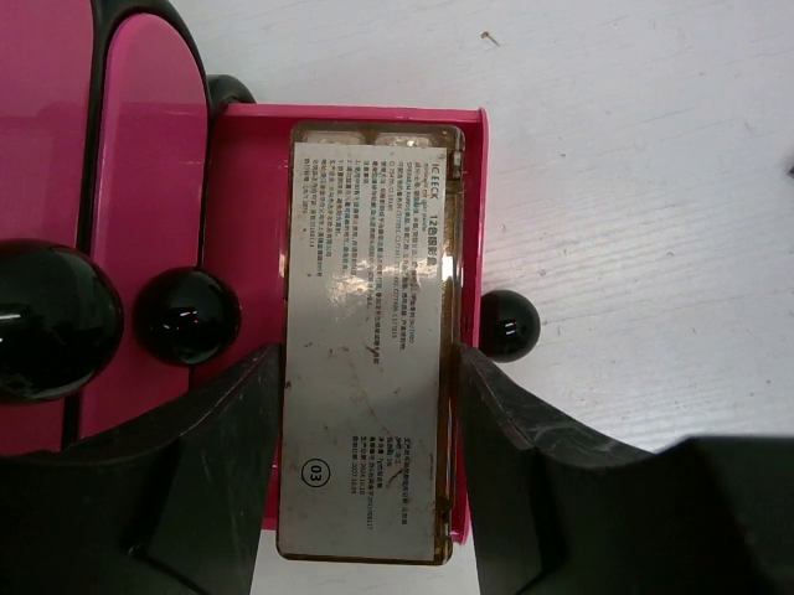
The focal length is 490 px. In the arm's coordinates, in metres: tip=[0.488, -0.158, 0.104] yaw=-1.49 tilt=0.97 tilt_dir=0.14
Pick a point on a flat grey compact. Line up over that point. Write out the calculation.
Flat grey compact: pixel (370, 336)
Spot straight below the gripper: (370, 356)
Gap right in the picture ≈ 0.001 m
Gap up in the picture ≈ 0.006 m
Picture right, in the arm's axes = (cos(yaw), sin(yaw)) = (cos(-1.49), sin(-1.49)) = (0.081, -0.997)
Picture up, in the arm's axes = (-sin(yaw), cos(yaw)) = (0.997, 0.081)
Move = gap right * picture right + gap up * picture up = 0.001 * (0.081, -0.997) + 0.006 * (0.997, 0.081) = (0.006, -0.001) m
Goal = tip + move = (0.488, -0.158) + (0.006, -0.001) = (0.494, -0.159) m
Length of the move = sqrt(0.006^2 + (-0.001)^2) = 0.006 m
Lined up already (within 0.02 m)? 0.006 < 0.02, so yes
